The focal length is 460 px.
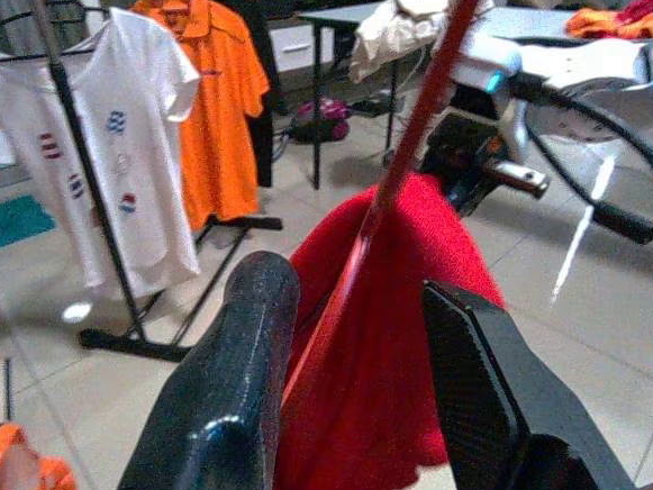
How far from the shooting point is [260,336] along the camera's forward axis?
0.230 ft

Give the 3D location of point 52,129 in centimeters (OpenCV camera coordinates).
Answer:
(-53.5, -22.5, 86.7)

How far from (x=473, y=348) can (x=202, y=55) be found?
1282 mm

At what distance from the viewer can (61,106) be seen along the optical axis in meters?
0.86

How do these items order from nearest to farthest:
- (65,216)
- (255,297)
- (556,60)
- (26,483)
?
1. (255,297)
2. (556,60)
3. (26,483)
4. (65,216)

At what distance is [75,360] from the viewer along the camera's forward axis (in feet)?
3.65

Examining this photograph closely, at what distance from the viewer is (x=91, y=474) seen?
90.0cm

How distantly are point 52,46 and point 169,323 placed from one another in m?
0.72

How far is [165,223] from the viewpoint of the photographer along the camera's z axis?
1098mm

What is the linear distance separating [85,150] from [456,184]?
822 millimetres

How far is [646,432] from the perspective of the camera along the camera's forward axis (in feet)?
3.29

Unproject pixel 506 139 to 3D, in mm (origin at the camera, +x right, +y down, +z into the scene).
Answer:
(109, -64, 277)

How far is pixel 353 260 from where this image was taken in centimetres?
12.6

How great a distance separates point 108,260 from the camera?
1.03m

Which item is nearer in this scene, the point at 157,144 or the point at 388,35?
the point at 157,144

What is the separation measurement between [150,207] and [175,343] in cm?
35.2

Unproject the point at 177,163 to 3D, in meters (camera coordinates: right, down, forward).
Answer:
(-0.348, -0.189, 1.044)

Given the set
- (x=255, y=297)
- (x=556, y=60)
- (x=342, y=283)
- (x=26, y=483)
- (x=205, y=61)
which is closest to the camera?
(x=255, y=297)

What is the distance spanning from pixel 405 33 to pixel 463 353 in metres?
1.33

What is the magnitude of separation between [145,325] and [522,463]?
1274 millimetres

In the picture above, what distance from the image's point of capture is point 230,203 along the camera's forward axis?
4.649 ft

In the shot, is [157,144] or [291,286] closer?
[291,286]

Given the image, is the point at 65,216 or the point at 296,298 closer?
the point at 296,298
